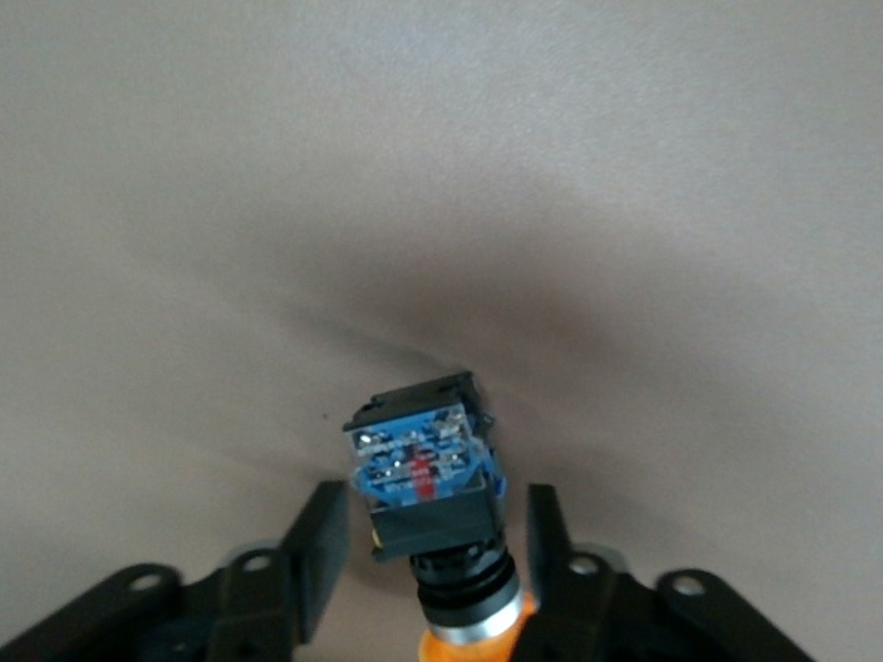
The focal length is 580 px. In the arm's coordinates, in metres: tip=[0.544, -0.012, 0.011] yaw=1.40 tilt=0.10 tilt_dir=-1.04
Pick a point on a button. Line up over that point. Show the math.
Button: at (431, 475)
Where the gripper would land: (439, 516)
Gap right in the picture ≈ 0.001 m
Gap up in the picture ≈ 0.023 m
Picture right, in the arm's axes = (cos(yaw), sin(yaw)) = (cos(1.40), sin(1.40)) = (0.170, 0.985)
Picture up, in the arm's axes = (-sin(yaw), cos(yaw)) = (-0.985, 0.170)
Move = gap right * picture right + gap up * picture up = 0.001 * (0.170, 0.985) + 0.023 * (-0.985, 0.170) = (-0.022, 0.005) m
New position = tip + move = (0.544, -0.012) + (-0.022, 0.005) = (0.522, -0.007) m
Length of the move = sqrt((-0.022)^2 + 0.005^2) = 0.023 m
Lined up before moving (within 0.02 m)? 0.023 >= 0.02, so no
